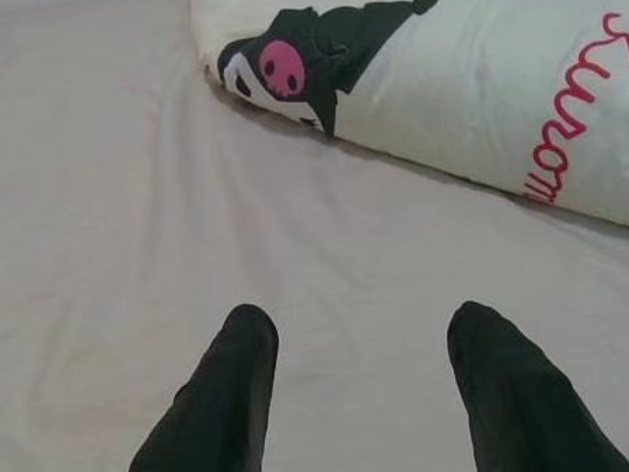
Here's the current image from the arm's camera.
### Could you estimate how far point (580,198) is from the camera?
Approx. 34.0 centimetres

### I'd like the distance from the camera to point (143,353).
Approx. 32.9 centimetres

### Please estimate how far point (28,258) lies from point (187,234).
Approx. 11.7 centimetres

### Give the depth of point (402,111) relative to the camera.
Approx. 38.9 centimetres

